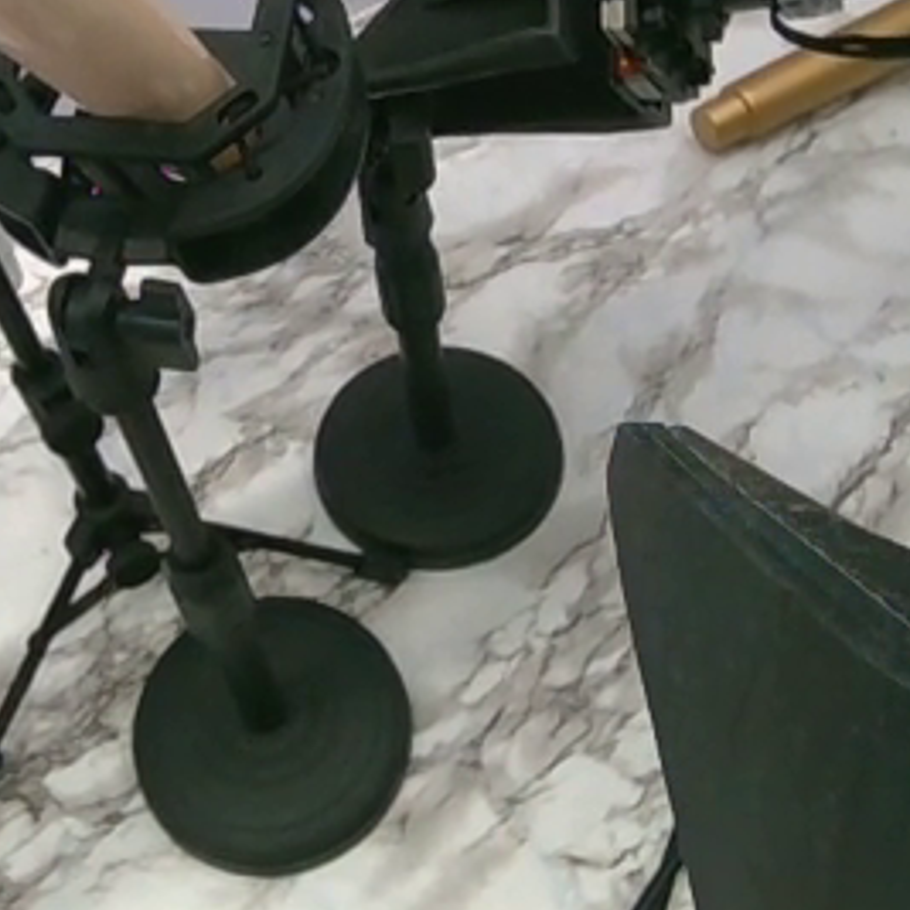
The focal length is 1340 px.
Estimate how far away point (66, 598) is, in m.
0.533
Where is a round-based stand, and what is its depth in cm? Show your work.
Location: (260, 802)
Endpoints: (147, 801), (399, 681)
Span in the image = sqrt((399 - 147)**2 + (801 - 681)**2) = 279 px
Real span ~ 10.7 cm
Depth = focal length * real span / span in the image = 1340 * 10.7 / 279 = 51.4 cm
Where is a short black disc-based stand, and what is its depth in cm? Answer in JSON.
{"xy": [441, 461], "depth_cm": 57.9}
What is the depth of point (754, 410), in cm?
59.2
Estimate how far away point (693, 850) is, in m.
0.121
